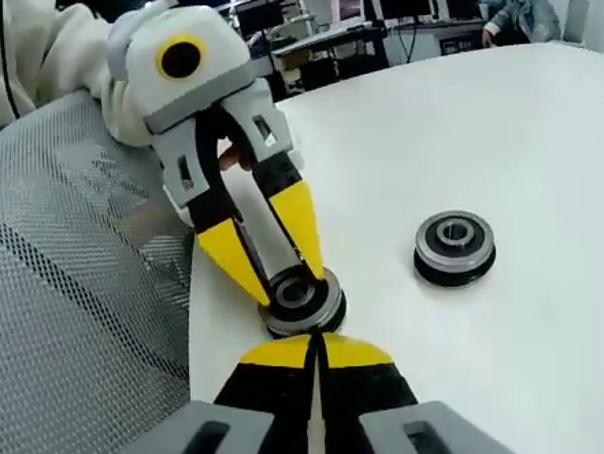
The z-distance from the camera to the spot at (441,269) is 12.6 cm.
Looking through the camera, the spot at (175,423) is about 5.0 cm away.
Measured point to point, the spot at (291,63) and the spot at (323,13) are 145.3 cm apart.
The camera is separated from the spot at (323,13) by 373.6 cm.
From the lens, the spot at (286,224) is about 13.8 cm away.
